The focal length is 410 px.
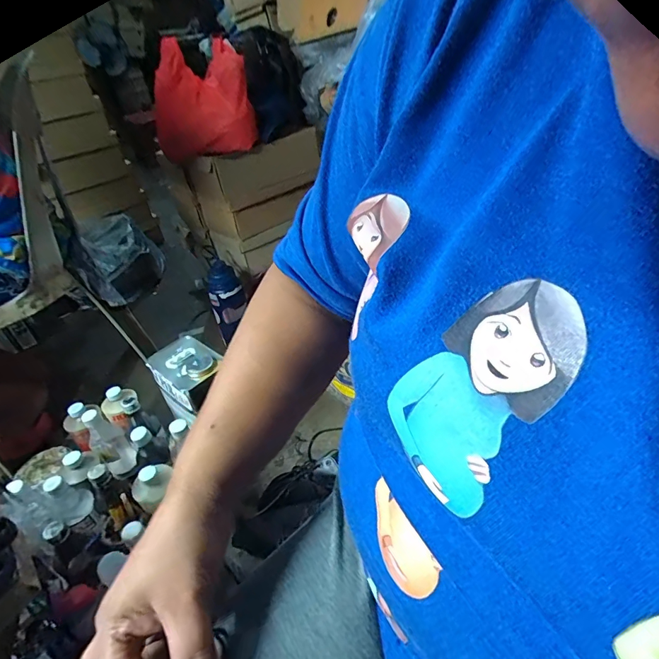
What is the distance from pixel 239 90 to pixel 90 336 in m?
1.009

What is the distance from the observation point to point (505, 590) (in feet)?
0.456

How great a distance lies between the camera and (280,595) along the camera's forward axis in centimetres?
26.4

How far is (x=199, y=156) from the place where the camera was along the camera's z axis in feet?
3.172

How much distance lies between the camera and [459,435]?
5.73 inches

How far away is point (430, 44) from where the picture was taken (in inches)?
6.53

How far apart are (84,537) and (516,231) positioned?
0.808m

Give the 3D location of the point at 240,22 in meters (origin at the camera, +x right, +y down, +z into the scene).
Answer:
(-0.238, -0.824, 1.102)

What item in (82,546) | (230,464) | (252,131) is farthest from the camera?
(252,131)

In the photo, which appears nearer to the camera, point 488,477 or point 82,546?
point 488,477

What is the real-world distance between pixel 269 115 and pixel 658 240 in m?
1.064

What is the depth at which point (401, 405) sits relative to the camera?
164 mm

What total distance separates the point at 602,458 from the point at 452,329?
0.061 meters

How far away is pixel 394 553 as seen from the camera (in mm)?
189

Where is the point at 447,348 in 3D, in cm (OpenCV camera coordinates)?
(4.4, 0.7, 15.3)

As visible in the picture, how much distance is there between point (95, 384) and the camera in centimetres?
119.5

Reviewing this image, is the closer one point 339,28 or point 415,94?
point 415,94

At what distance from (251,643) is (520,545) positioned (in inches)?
7.64

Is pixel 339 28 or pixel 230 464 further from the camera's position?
pixel 339 28

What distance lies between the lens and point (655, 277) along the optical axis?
0.377ft

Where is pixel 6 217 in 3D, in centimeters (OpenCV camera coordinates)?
(-56.0, -19.5, 71.2)

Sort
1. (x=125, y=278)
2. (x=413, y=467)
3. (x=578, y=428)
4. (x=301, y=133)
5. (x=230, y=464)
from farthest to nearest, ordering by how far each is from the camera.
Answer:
(x=125, y=278), (x=301, y=133), (x=230, y=464), (x=413, y=467), (x=578, y=428)

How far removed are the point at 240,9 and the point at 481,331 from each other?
132.2cm
